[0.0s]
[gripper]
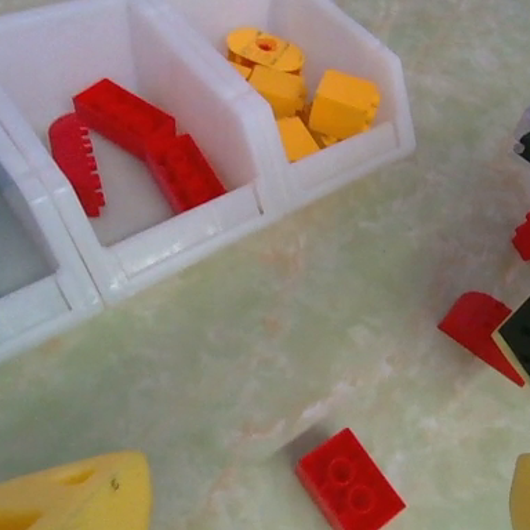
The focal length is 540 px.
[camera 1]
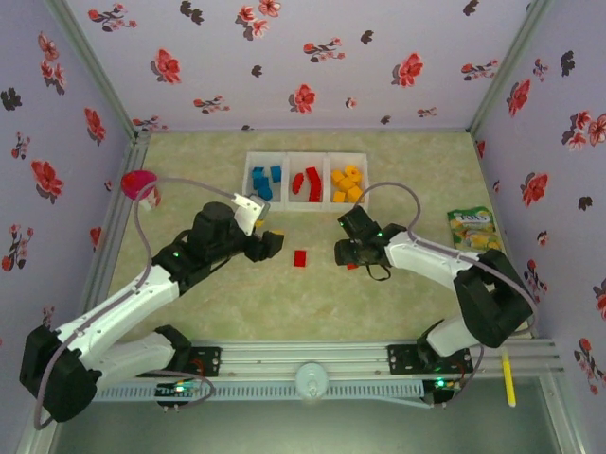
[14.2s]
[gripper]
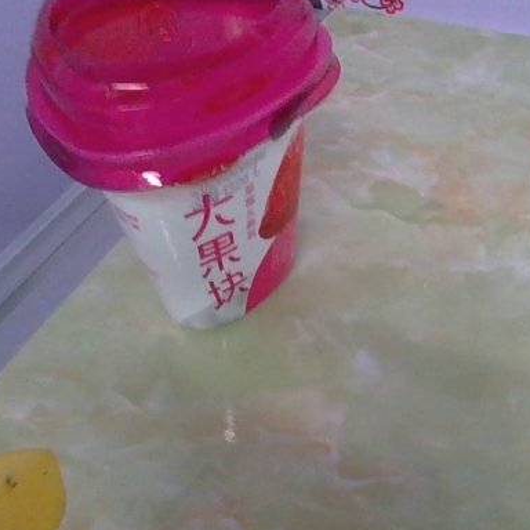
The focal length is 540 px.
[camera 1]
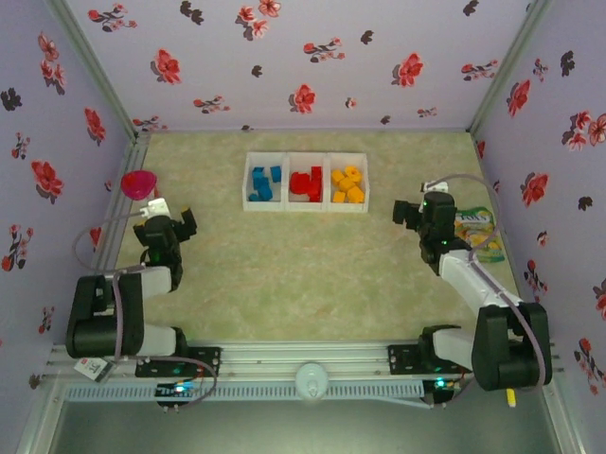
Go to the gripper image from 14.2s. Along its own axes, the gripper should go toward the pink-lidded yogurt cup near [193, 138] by 3.7 centimetres to the left and 3.5 centimetres up.
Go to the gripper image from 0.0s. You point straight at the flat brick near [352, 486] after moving 1.1 centimetres to the right and 14.7 centimetres down.
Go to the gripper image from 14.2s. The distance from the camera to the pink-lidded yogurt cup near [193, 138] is 14.2 centimetres.
